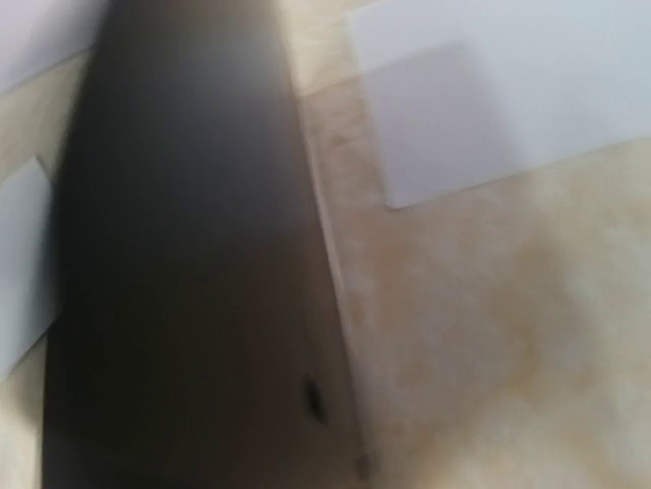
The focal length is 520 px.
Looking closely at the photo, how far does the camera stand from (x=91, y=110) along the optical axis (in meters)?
0.500

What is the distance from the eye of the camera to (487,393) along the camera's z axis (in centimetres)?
25.6

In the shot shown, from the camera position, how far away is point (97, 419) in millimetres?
336

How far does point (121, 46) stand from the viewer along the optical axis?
0.527 metres

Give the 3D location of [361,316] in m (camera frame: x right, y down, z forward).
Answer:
(0.024, 0.042, 0.301)

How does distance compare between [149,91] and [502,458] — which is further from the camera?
[149,91]

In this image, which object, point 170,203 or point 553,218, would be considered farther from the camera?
point 170,203

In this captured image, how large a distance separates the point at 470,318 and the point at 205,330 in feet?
0.549

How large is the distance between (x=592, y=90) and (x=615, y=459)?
0.226m

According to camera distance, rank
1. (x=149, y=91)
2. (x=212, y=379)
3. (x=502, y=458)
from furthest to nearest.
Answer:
(x=149, y=91) > (x=212, y=379) > (x=502, y=458)

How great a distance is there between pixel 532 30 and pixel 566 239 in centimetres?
17.2

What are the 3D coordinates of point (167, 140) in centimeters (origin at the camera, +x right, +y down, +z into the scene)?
(-13.2, -9.0, 43.1)

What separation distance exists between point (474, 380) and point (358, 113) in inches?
8.11

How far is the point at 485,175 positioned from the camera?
31.1 cm

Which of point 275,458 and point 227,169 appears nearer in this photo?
point 275,458

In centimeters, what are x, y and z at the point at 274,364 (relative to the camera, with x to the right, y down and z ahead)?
(-2.8, 7.1, 30.5)

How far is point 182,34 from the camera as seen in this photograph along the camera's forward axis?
0.481 meters

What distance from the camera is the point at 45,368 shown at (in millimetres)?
376

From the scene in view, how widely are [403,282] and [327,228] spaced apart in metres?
0.066

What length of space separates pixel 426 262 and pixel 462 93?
0.129 m

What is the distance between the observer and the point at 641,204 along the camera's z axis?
0.266 m

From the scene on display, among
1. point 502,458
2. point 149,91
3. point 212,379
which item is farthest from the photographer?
point 149,91

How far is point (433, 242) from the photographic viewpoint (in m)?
0.305
